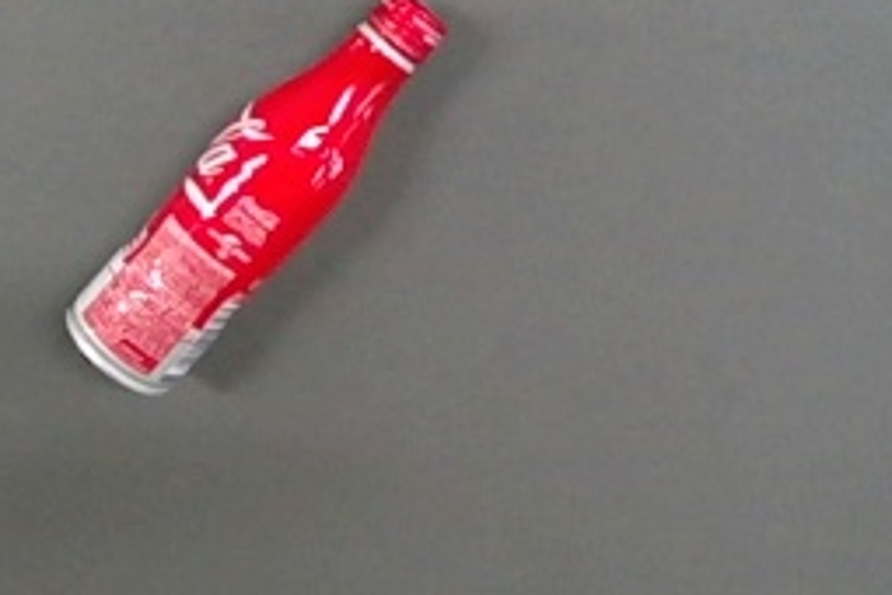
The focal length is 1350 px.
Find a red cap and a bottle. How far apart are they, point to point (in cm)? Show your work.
Red cap: pixel (404, 19), depth: about 51.2 cm
Bottle: pixel (278, 162), depth: about 51.1 cm
Difference in the image plane: about 7.2 cm
Depth difference = 51.2 - 51.1 = 0.1 cm
Straight-line distance = sqrt(difference in the image plane^2 + depth difference^2) = sqrt(7.2^2 + 0.1^2) = 7.2 cm
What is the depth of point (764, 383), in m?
0.571
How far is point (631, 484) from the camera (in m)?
0.581
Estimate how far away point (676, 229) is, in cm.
56.1
